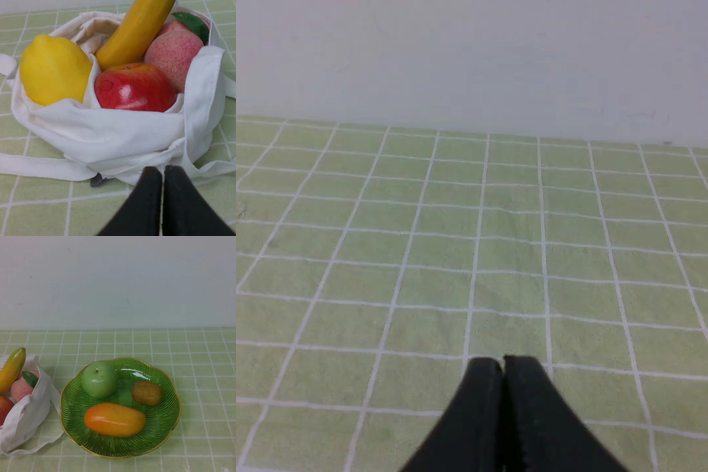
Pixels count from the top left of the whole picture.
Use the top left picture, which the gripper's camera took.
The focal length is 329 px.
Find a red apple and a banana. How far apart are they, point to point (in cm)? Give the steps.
Red apple: pixel (134, 87), depth ≈ 25.2 cm
Banana: pixel (141, 19), depth ≈ 29.5 cm
Difference across the image ≈ 6.4 cm
Depth difference = 29.5 - 25.2 = 4.3 cm
Total distance = √(difference across the image² + depth difference²) = √(6.4² + 4.3²) = 7.7 cm
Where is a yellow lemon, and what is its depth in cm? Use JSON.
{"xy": [53, 68], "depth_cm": 27.1}
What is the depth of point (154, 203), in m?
0.09
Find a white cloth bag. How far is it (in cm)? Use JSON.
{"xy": [125, 137], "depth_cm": 23.8}
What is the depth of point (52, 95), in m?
0.28
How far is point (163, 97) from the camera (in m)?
0.26
